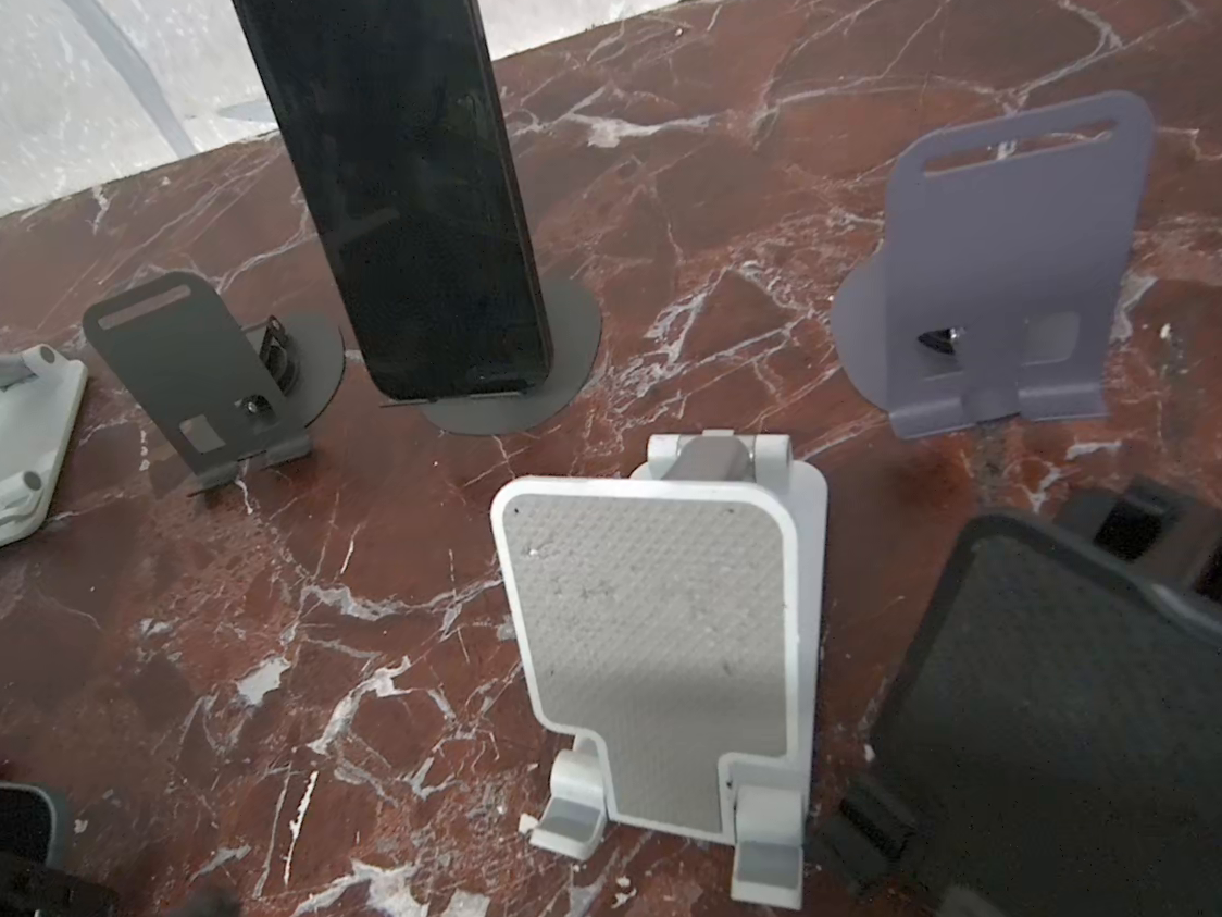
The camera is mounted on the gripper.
### Check whether the width of the lilac stand at column 1019, row 277 is under 20cm. (yes/no)
yes

### Please compare the black stand at column 1144, row 751 and the small dark stand at column 216, row 378 and say which is nearer to the camera.
black stand

### Straight-line distance, the small dark stand at column 216, row 378 to the black stand at column 1144, row 751 (cm)? A rough figure will do. Just the number.
32

